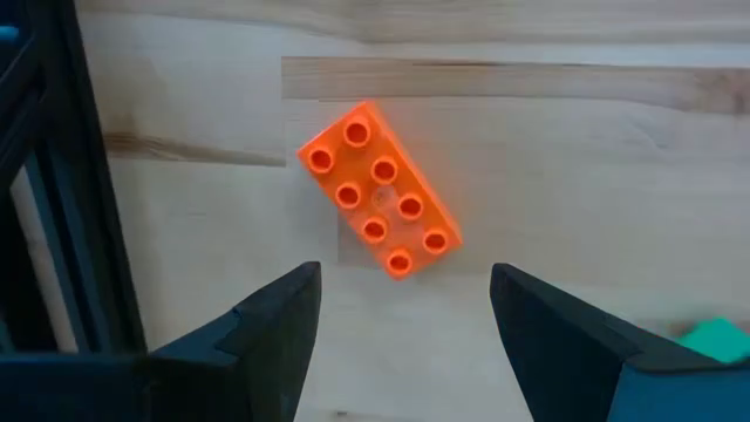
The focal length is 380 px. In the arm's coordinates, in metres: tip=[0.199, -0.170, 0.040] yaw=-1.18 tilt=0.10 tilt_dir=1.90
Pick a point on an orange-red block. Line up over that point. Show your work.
Orange-red block: pixel (380, 205)
Going straight down, the gripper lands at: (414, 231)
Error right in the picture ≈ -0.013 m
Error up in the picture ≈ 0.010 m
Picture right, in the arm's axes = (cos(yaw), sin(yaw)) = (cos(-1.18), sin(-1.18)) = (0.381, -0.925)
Picture up, in the arm's axes = (-sin(yaw), cos(yaw)) = (0.925, 0.381)
Move = error right × picture right + error up × picture up = -0.013 × (0.381, -0.925) + 0.010 × (0.925, 0.381) = (0.004, 0.016) m
Target = tip + move = (0.199, -0.170) + (0.004, 0.016) = (0.203, -0.154) m
Length of the move = √(0.004² + 0.016²) = 0.016 m
Already lined up (within 0.02 m)? 0.016 < 0.02, so yes
